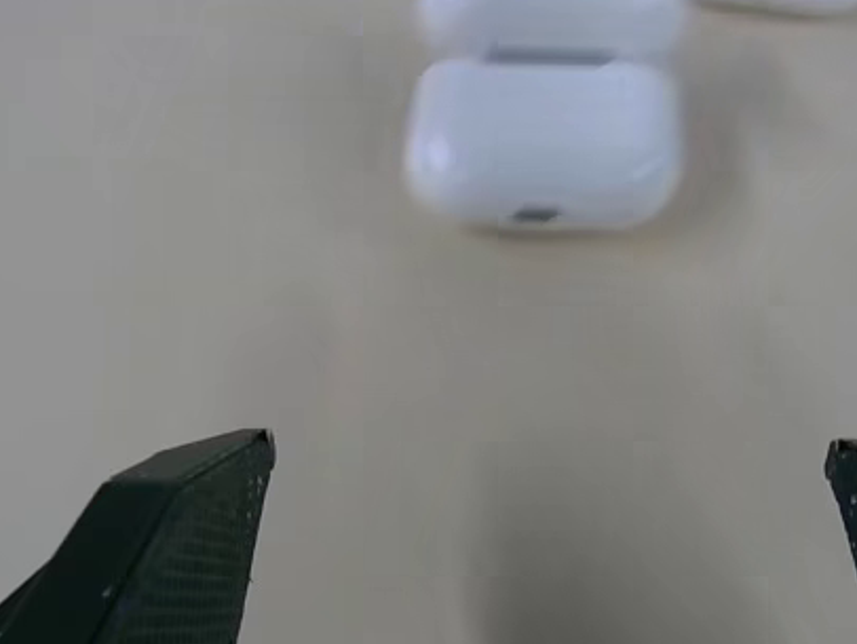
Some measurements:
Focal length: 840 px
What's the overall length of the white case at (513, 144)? Roughly 5 centimeters
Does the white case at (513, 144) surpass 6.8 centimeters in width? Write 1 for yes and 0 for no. 0
